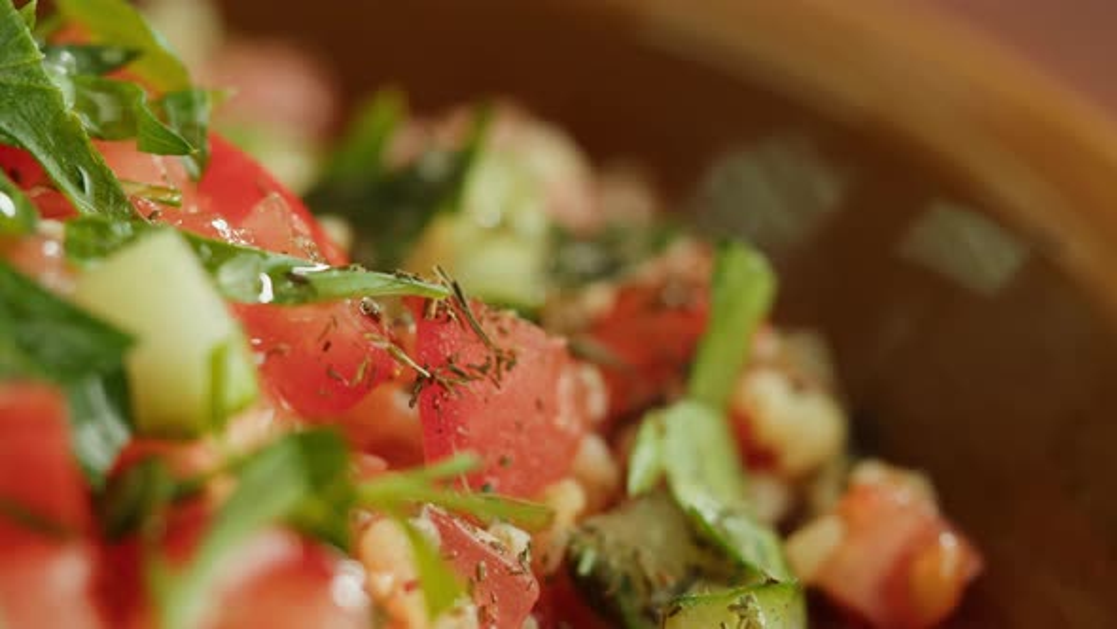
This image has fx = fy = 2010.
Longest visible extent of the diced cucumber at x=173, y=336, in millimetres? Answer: ~11 mm
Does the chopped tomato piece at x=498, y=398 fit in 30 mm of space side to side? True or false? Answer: true
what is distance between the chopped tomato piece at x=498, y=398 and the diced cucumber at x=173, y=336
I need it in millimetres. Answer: ~30 mm
